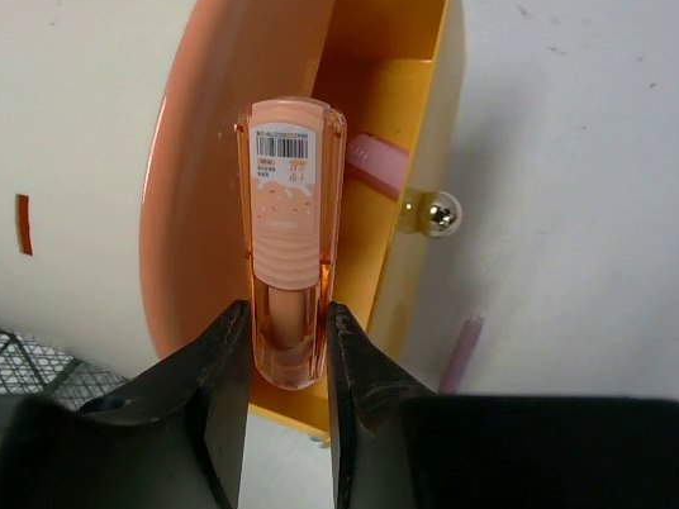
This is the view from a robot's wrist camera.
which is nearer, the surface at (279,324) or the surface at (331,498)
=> surface at (279,324)
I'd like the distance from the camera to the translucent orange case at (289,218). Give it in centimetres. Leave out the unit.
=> 12.6
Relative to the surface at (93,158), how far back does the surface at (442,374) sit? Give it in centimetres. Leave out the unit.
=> 19.9
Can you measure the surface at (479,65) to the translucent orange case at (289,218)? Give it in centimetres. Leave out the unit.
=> 32.5
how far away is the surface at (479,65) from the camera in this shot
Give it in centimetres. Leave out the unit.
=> 39.4
